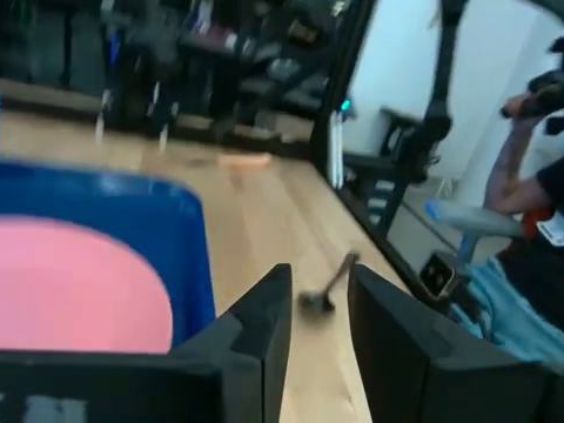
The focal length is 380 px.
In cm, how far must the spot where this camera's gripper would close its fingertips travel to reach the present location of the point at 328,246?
40.9

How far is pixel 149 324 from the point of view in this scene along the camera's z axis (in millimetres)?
292

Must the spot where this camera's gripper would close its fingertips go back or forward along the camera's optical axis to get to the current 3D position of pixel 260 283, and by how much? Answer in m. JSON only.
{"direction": "back", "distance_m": 0.019}

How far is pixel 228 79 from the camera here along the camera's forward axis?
117.5cm

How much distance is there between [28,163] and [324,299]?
0.388 m

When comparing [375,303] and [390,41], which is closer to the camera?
[375,303]

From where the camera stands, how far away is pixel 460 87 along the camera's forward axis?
336.7 cm

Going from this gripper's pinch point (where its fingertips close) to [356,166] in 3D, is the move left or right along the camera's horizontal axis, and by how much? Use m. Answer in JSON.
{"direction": "right", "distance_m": 0.156}

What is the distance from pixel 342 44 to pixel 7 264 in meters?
0.656

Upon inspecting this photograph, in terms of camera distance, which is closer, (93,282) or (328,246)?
(93,282)

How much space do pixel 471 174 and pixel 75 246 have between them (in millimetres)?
3819

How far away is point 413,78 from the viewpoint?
3.504 meters

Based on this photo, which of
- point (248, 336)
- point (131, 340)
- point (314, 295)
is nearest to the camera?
point (248, 336)

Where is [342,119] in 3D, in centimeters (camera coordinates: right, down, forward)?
(13.1, -19.9, 82.5)

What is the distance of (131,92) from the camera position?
662mm

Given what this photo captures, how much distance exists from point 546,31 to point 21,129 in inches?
138.27

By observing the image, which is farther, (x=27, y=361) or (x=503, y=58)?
(x=503, y=58)

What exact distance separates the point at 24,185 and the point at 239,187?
287 mm

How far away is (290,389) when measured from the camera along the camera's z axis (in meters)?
0.297

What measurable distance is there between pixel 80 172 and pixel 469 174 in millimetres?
3752

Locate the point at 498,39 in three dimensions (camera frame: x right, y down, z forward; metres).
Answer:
(1.799, -1.429, 3.136)

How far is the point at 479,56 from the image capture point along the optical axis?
126.94 inches

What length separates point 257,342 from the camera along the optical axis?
63 mm

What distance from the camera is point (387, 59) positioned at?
345.5 centimetres

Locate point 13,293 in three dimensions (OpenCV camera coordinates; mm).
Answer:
(-213, 65, 299)

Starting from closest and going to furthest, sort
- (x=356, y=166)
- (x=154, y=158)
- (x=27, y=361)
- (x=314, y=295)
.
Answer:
(x=27, y=361), (x=314, y=295), (x=154, y=158), (x=356, y=166)

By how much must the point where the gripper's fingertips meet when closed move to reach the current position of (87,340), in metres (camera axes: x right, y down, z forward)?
(-0.154, 0.075, 0.169)
